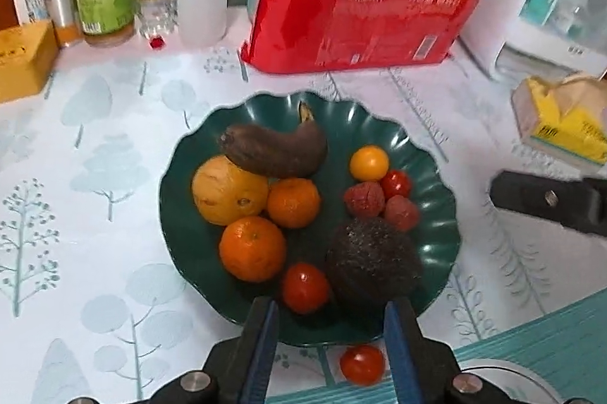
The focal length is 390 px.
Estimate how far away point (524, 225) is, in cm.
36.2
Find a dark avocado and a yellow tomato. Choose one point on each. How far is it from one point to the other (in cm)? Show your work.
Dark avocado: pixel (372, 264), depth ≈ 24.2 cm
Yellow tomato: pixel (369, 163), depth ≈ 31.7 cm
Offset in the image plane ≈ 7.3 cm
Depth offset = 31.7 - 24.2 = 7.5 cm
Distance = √(offset in the image plane² + depth offset²) = √(7.3² + 7.5²) = 10.5 cm
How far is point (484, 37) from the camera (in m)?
0.484
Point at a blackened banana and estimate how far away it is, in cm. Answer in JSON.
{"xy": [274, 151], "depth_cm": 25.0}
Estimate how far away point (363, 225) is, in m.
0.250
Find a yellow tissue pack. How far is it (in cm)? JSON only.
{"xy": [568, 119], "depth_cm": 40.5}
